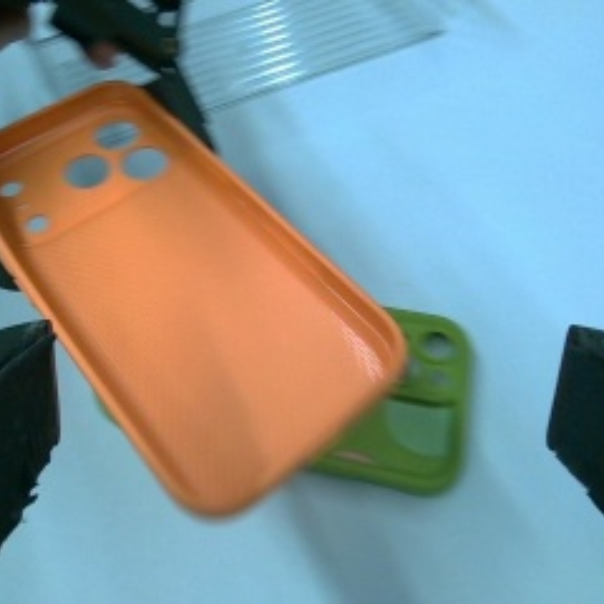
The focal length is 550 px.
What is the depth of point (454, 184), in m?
0.290
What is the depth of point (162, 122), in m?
0.203
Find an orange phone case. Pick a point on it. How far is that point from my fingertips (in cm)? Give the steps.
Where the fingertips would meet: pixel (292, 333), depth ~ 11.2 cm
Orange phone case: pixel (235, 348), depth ~ 16.0 cm
Forward = object depth - fingertip depth = 16.0 - 11.2 = 4.8 cm
Right of the fingertips ~ -1.3 cm
Down from the fingertips ~ 0.7 cm
Straight-line distance = sqrt(forward**2 + right**2 + down**2) = sqrt(4.8**2 + (-1.3)**2 + 0.7**2) = 5.0 cm
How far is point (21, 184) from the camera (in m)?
0.195
